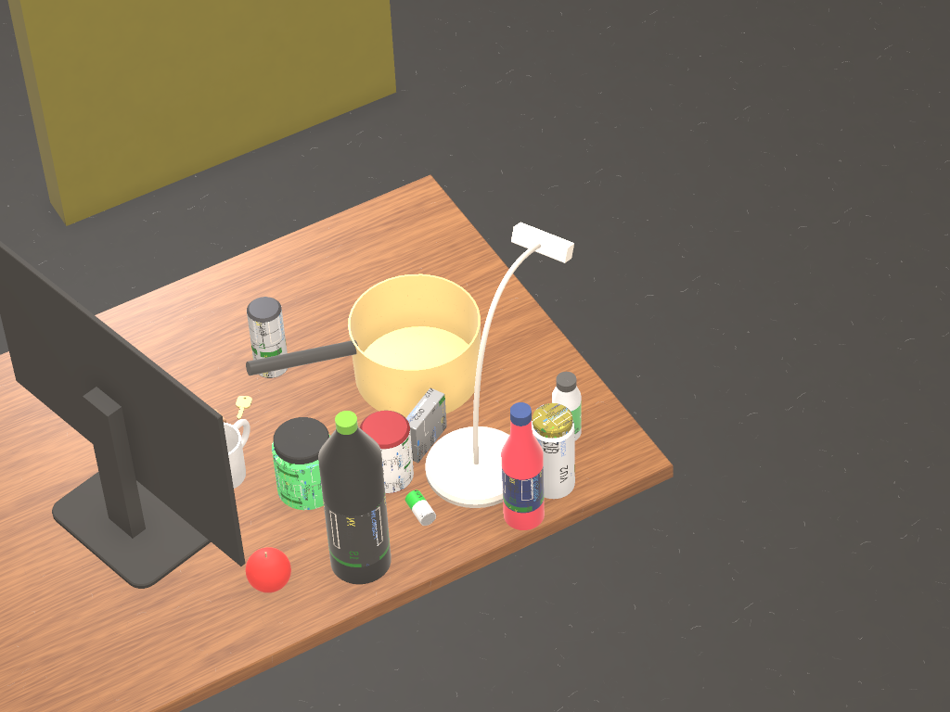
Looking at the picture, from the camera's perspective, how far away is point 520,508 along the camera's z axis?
3.862 meters

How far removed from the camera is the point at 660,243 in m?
5.618

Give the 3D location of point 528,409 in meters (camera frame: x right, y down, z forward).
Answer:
(0.075, 0.075, 3.750)

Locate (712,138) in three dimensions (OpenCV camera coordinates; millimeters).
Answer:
(517, -474, 5830)

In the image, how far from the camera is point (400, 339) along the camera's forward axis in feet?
13.645

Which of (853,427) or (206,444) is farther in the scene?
(853,427)

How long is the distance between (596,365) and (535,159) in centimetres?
61.9

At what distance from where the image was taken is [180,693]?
12.212 ft

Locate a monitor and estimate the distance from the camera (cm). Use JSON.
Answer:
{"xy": [131, 430], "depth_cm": 374.0}

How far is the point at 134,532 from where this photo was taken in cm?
389.7

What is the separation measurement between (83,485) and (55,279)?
1.697m

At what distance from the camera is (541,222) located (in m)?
5.671

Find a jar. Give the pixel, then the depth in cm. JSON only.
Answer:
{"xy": [299, 462], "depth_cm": 385.6}

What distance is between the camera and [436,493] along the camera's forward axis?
12.938 feet

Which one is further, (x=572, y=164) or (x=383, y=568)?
(x=572, y=164)

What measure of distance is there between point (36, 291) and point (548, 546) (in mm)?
1623

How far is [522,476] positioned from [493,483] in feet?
0.449

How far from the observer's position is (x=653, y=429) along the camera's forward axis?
5.268 metres

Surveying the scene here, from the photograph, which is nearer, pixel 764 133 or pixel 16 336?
pixel 16 336
